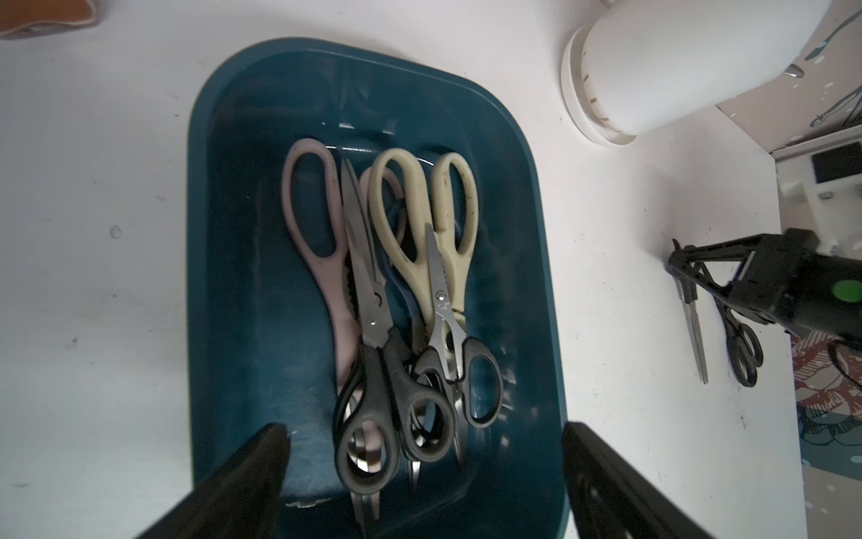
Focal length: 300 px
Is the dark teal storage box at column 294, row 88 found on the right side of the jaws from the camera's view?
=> no
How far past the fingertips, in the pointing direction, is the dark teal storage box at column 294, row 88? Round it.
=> 9 cm
